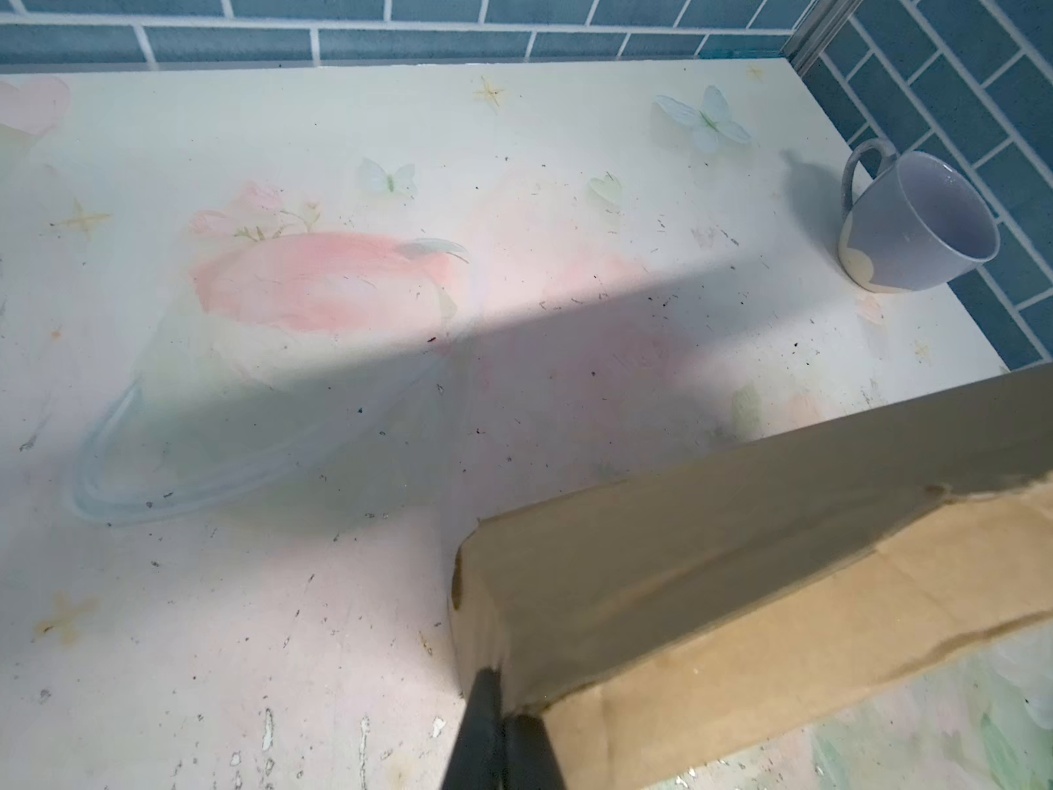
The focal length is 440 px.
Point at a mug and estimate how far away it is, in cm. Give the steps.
Location: (920, 234)
Endpoints: (916, 289), (924, 153)
Span in the image = √((924 − 916)² + (289 − 153)²) = 136 px
Real span ≈ 12.3 cm
Depth = focal length × real span / span in the image = 440 × 12.3 / 136 = 39.8 cm
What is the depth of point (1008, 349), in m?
0.53
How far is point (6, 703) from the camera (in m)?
0.20
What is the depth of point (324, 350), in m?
0.29
